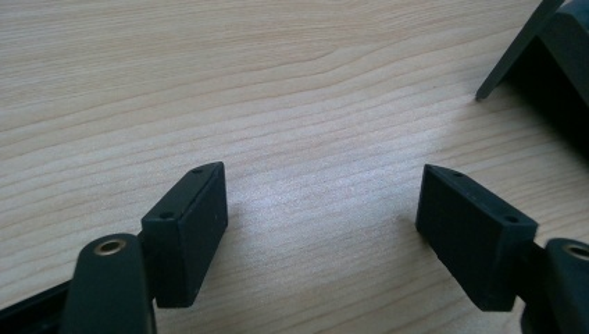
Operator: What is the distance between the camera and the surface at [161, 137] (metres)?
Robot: Approx. 0.128 metres
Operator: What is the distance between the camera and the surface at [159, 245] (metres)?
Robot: Approx. 0.064 metres
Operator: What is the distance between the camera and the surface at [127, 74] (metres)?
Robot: Approx. 0.144 metres
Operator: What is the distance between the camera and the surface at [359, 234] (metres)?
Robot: Approx. 0.111 metres
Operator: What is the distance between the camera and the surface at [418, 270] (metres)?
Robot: Approx. 0.105 metres
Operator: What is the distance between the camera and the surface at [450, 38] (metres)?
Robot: Approx. 0.162 metres
